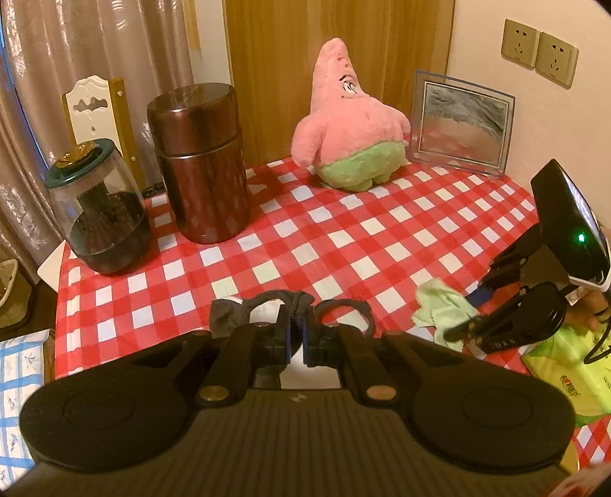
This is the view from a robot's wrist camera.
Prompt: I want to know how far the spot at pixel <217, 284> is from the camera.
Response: 333 mm

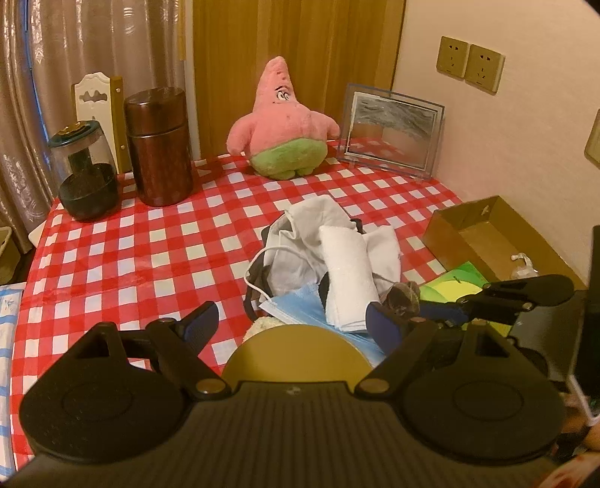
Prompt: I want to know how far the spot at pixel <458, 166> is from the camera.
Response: 536 mm

